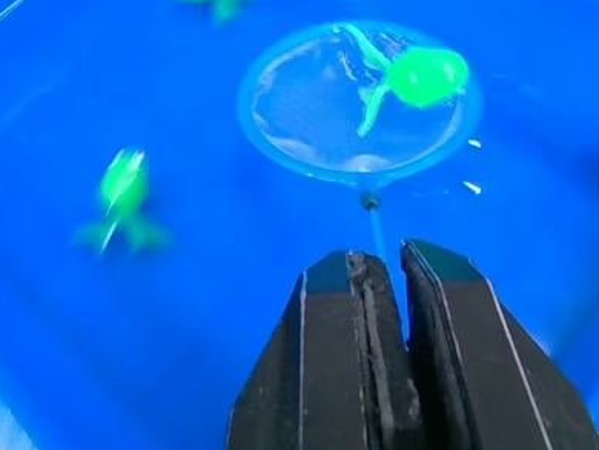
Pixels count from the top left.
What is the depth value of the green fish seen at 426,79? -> about 0.186 metres
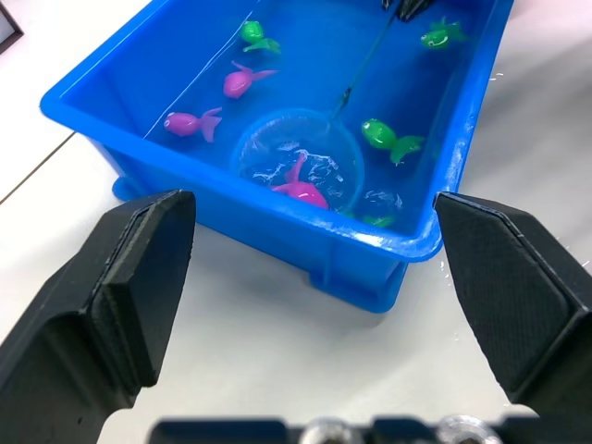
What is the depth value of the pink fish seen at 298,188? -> about 0.208 metres
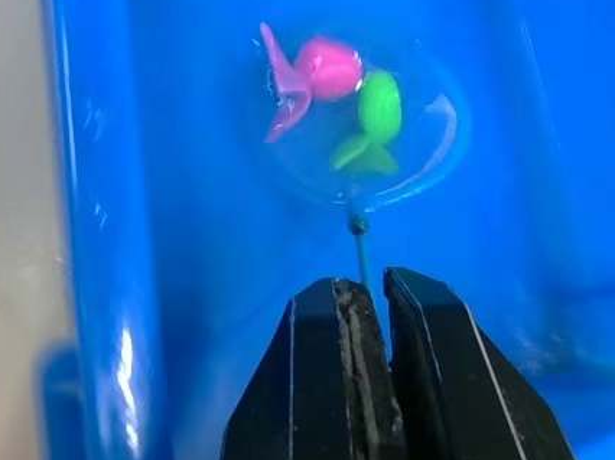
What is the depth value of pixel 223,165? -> about 0.160 metres
